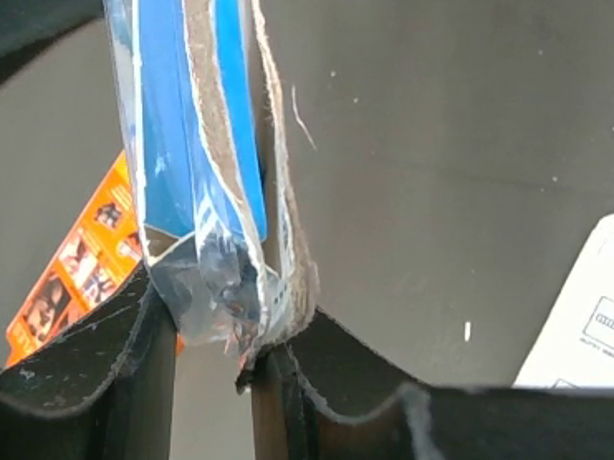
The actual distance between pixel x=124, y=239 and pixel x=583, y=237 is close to 226 millimetres.
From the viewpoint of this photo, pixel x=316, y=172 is 330 millimetres away.
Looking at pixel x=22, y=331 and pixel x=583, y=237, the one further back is pixel x=22, y=331.
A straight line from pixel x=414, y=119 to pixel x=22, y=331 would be 265 millimetres long.
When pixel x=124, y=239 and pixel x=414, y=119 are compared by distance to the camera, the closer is pixel x=414, y=119.
